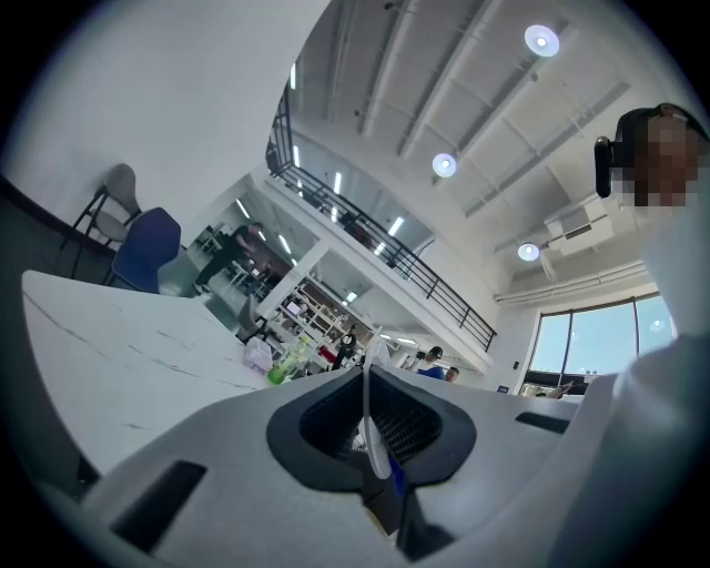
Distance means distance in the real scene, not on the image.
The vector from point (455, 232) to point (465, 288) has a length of 1761 millimeters.
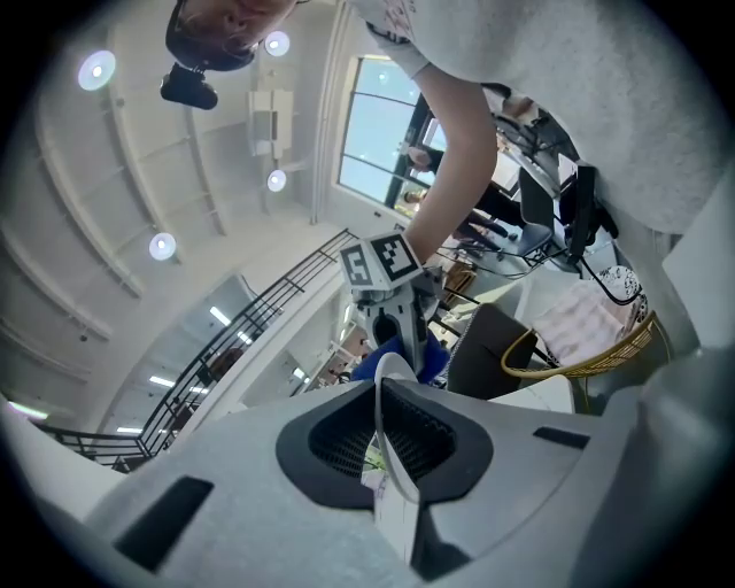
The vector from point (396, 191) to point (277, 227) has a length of 3762 millimeters.
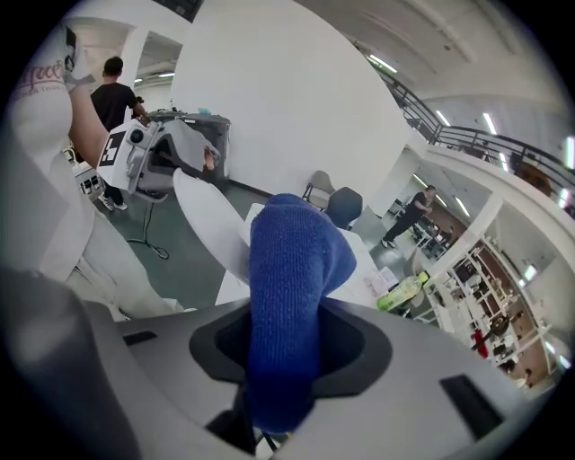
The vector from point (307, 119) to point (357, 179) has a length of 1185 millimeters.
